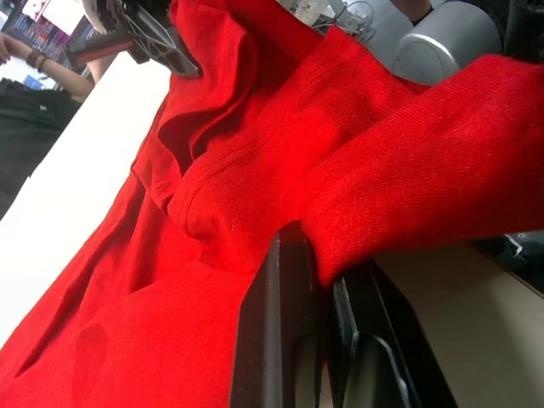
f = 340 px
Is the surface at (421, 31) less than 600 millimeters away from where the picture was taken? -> Yes.
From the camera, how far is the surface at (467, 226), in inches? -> The depth is 2.6 inches.
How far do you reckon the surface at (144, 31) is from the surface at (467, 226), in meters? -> Looks like 0.200 meters.
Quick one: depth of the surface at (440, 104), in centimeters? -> It's 8.0 centimeters away.
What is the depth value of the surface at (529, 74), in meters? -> Estimated at 0.065 meters.
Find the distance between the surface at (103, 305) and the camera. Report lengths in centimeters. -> 18.8 centimeters.
